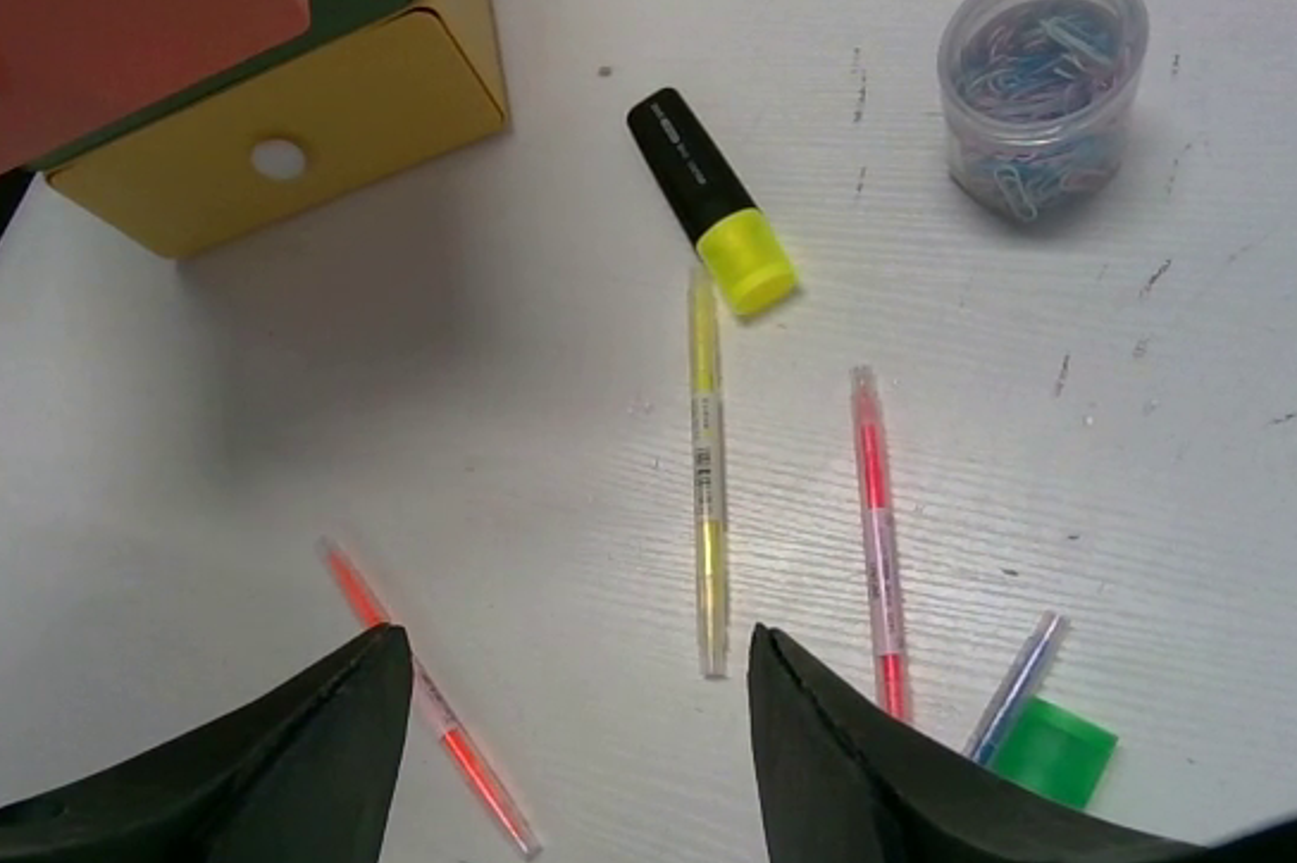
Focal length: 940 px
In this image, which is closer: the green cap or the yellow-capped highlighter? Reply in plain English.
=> Of the two, the green cap and the yellow-capped highlighter, the one nearest the camera is the green cap.
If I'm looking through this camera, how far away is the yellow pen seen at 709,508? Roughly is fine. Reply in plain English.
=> From the lens, the yellow pen seen at 709,508 is about 33 centimetres away.
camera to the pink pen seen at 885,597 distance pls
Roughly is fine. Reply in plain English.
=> Measured from the camera, the pink pen seen at 885,597 is 30 centimetres away.
